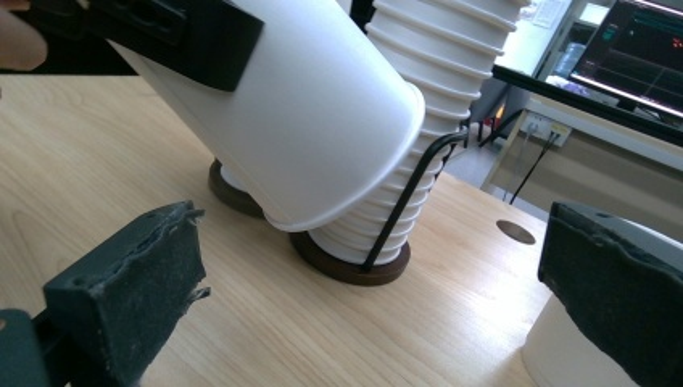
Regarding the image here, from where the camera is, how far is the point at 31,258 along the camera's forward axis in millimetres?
203

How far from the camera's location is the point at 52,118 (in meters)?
0.343

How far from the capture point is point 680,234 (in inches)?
50.56

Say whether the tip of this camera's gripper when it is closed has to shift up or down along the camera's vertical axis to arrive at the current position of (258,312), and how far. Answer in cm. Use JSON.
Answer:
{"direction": "down", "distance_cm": 6.8}

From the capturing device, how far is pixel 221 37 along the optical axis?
9.2 centimetres

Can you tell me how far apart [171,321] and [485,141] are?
3.702 metres

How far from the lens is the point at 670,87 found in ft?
4.753

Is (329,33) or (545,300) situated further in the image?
(545,300)

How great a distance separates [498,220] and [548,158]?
3.971 feet

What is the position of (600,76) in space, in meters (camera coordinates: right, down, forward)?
(1.135, -0.510, 1.517)

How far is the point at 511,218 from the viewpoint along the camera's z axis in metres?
0.469

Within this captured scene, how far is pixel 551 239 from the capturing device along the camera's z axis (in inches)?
3.15

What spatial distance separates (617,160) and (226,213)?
1556 mm

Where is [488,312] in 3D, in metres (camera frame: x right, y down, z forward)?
(0.121, 0.097, 0.284)

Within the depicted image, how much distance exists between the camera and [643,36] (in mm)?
1423

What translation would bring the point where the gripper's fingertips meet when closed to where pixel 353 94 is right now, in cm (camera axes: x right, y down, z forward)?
(-0.4, -4.0, 0.8)

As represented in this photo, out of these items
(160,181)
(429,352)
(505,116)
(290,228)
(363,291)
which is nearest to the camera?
(290,228)

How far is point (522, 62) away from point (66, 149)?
16.219ft

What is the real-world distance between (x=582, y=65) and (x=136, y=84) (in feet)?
5.743

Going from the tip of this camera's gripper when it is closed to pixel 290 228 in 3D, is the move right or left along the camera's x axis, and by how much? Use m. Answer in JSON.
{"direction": "left", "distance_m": 0.030}

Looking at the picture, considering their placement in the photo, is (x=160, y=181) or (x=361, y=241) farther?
(x=160, y=181)

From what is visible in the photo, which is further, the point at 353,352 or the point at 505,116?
the point at 505,116

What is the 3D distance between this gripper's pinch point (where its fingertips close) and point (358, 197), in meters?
0.019

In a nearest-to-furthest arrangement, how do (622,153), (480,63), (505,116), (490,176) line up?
(480,63) < (622,153) < (490,176) < (505,116)

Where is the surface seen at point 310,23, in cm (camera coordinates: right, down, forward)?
(-1.0, -5.3, 11.0)

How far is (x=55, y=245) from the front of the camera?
0.707ft

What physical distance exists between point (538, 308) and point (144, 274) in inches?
13.29
